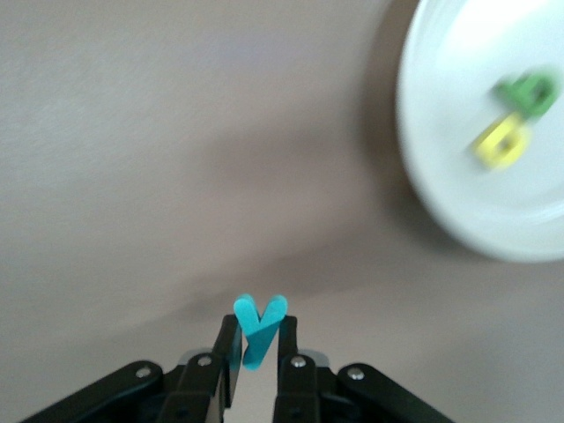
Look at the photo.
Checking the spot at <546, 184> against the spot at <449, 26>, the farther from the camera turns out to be the spot at <546, 184>.
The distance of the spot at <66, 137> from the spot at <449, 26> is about 21.2 centimeters.
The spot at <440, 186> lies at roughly 19.3 centimeters from the camera.
